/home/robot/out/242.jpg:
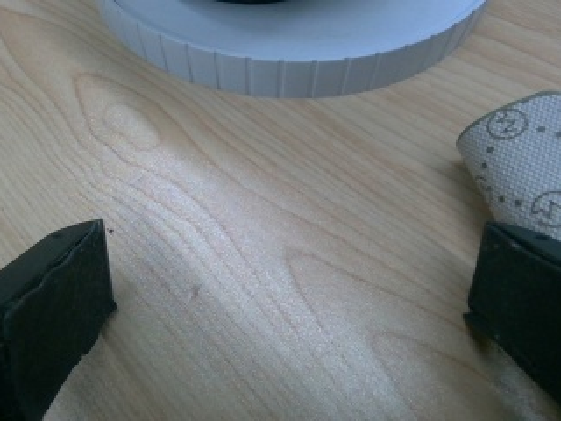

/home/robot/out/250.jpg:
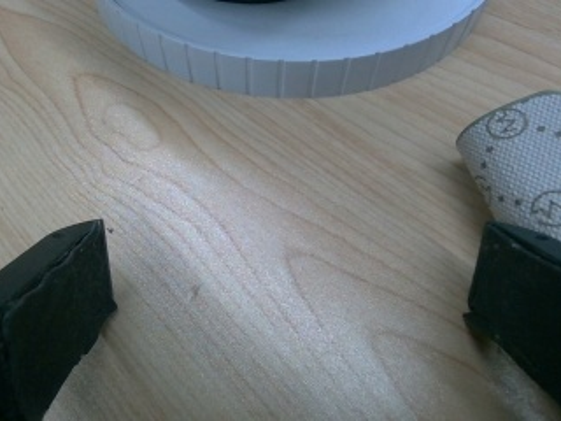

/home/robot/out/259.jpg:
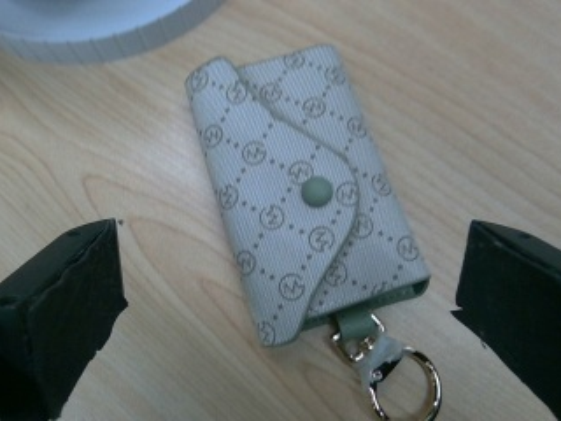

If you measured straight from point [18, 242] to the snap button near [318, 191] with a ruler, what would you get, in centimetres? 12.3 centimetres
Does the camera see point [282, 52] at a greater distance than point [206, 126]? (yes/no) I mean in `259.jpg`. Yes
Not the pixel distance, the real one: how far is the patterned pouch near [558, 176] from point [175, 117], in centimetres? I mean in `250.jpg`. It comes to 10.4 centimetres.
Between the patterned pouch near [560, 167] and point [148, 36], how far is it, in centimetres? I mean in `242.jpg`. I get 12.2 centimetres.
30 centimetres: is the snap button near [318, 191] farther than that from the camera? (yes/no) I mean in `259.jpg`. No
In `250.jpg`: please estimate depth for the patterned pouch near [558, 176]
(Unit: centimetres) 9.1 centimetres from the camera.
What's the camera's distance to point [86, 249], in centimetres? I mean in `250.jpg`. Its depth is about 7.3 centimetres.
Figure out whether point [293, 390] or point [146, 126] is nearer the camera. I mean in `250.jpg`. Point [293, 390].
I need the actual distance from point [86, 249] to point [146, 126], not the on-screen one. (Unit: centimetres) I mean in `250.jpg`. About 5.8 centimetres.
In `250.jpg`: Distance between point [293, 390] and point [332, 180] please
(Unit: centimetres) roughly 5.8 centimetres
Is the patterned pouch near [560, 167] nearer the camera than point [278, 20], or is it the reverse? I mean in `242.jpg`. The patterned pouch near [560, 167] sits closer.
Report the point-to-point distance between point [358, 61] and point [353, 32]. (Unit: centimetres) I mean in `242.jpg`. 1.3 centimetres or so.
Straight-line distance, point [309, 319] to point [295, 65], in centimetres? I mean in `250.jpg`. About 7.4 centimetres, straight-line.
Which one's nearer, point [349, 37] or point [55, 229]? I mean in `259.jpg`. Point [55, 229], by the look of it.
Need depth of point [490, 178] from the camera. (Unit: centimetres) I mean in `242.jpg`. Point [490, 178] sits about 9.9 centimetres away.
